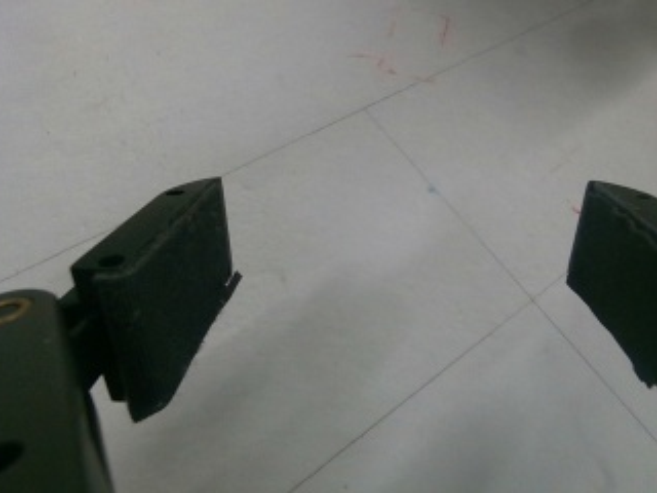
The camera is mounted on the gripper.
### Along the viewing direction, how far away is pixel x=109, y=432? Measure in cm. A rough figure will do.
12 cm.

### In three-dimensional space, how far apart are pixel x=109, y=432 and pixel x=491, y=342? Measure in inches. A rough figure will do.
About 4 in, straight-line.

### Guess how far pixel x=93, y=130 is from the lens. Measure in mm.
Roughly 161 mm.

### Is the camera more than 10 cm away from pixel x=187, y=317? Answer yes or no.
No

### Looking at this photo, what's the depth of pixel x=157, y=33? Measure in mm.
I'd estimate 183 mm.

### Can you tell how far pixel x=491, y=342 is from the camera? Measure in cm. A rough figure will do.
The depth is 13 cm.

